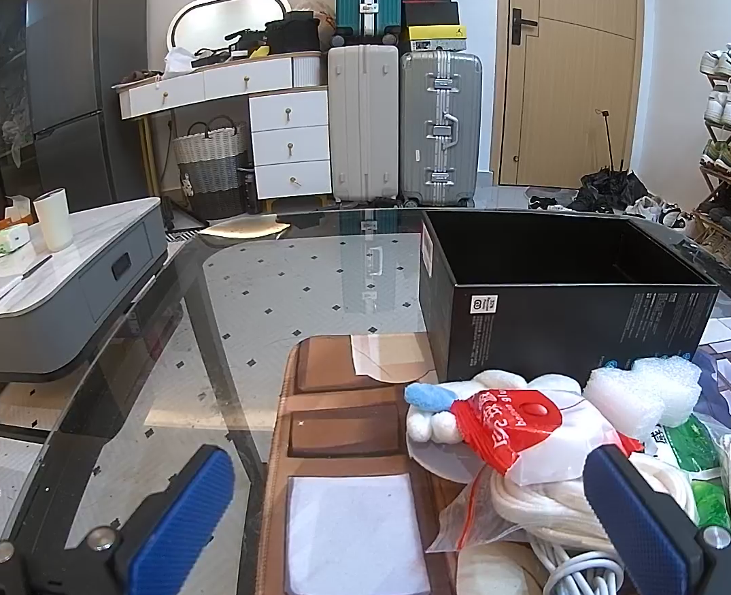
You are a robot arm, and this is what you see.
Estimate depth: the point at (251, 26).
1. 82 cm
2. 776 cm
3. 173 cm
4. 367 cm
3
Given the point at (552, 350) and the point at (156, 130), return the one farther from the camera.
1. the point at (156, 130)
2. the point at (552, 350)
1
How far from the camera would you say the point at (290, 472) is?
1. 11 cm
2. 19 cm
2
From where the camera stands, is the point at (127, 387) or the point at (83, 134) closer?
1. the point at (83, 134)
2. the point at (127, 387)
2
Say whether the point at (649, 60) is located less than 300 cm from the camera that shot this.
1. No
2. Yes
2
